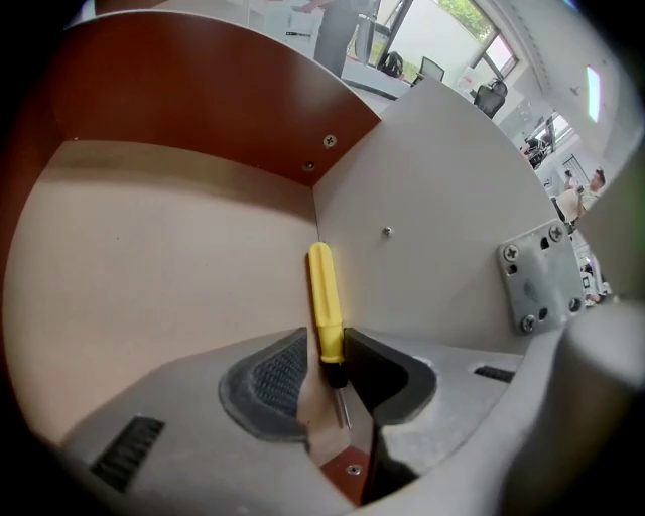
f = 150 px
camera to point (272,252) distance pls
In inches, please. approx. 4.2 in
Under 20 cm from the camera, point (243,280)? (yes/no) yes
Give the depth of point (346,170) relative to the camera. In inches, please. approx. 4.8 in
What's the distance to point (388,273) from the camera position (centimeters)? approx. 8.6 cm
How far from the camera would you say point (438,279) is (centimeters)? approx. 6.6 cm
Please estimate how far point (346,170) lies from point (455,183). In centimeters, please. approx. 8.6 cm
